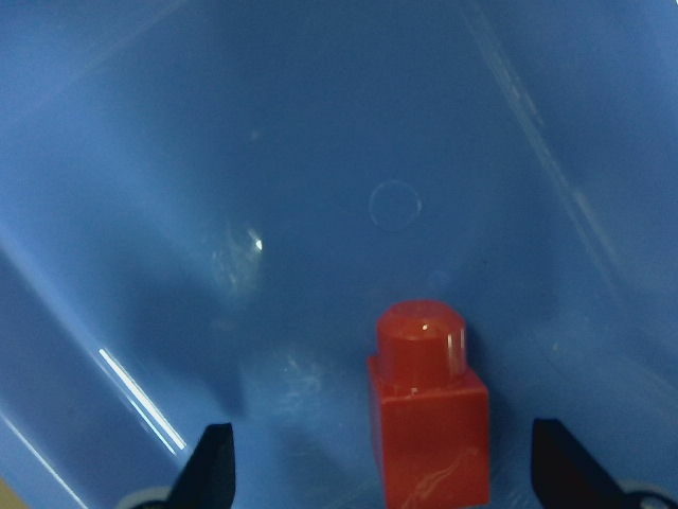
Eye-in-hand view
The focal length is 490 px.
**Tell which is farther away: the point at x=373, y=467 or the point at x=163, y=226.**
The point at x=373, y=467

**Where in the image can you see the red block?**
x=428, y=425

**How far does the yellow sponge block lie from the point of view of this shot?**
Not in the image

